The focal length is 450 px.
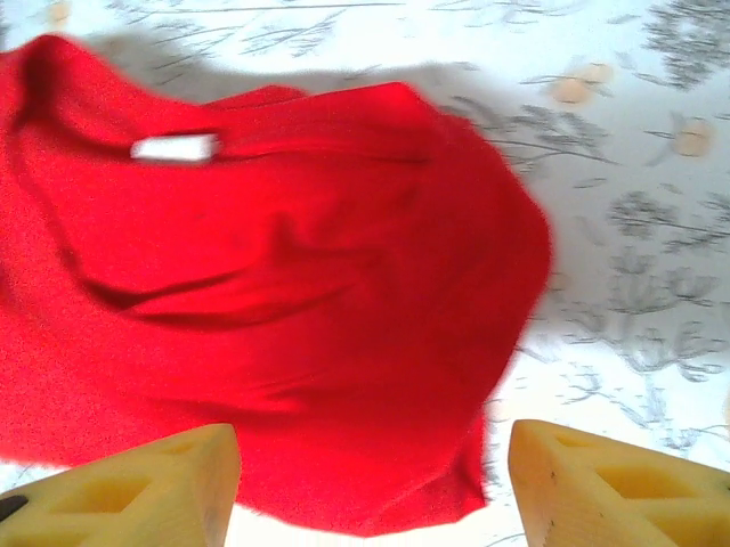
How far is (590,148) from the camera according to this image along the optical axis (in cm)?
17.2

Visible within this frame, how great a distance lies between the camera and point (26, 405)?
154mm

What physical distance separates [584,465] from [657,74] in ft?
0.538

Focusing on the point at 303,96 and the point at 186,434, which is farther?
the point at 303,96

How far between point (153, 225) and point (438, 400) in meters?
0.113

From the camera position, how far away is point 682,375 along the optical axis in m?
0.159

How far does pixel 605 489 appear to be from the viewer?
63 mm

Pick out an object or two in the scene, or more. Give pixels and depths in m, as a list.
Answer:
- white label (173, 147): 0.151 m

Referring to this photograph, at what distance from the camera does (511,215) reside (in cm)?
14.7

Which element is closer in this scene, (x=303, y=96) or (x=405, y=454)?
(x=405, y=454)

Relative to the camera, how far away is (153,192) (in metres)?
0.153

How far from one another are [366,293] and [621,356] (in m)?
0.099

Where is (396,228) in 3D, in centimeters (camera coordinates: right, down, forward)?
(0.9, -1.5, 14.7)

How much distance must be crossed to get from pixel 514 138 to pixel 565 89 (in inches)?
1.07

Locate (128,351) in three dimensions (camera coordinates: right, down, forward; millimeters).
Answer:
(-78, 26, 144)

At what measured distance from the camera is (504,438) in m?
0.170

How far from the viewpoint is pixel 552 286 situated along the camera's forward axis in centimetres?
17.1

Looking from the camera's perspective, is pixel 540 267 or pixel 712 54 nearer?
pixel 540 267
